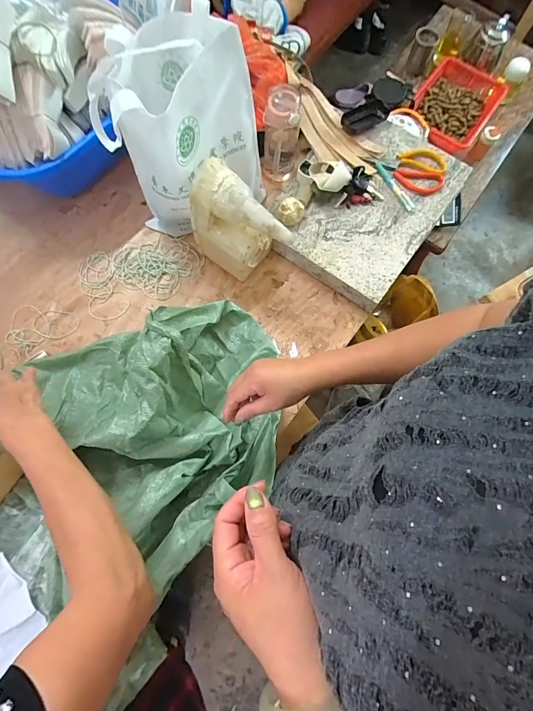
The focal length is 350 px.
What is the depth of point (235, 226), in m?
0.596
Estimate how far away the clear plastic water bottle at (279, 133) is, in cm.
71.4
